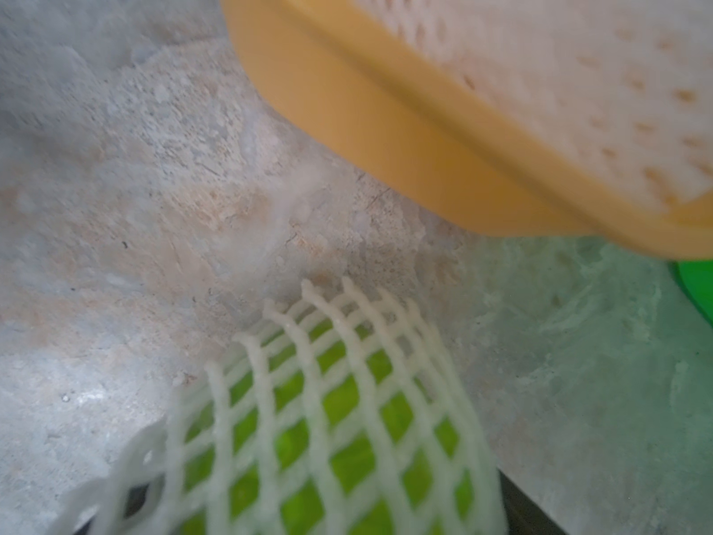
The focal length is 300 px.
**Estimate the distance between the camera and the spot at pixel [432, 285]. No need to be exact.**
131 mm

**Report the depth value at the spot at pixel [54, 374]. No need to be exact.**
90 mm

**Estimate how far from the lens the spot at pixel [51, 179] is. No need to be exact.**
90 mm

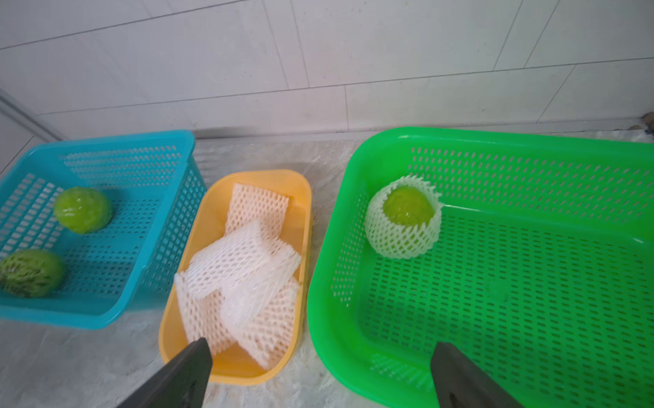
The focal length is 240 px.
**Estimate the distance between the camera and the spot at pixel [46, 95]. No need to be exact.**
474 mm

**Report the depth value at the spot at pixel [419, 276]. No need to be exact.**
302 mm

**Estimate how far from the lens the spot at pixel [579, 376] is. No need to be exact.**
232 mm

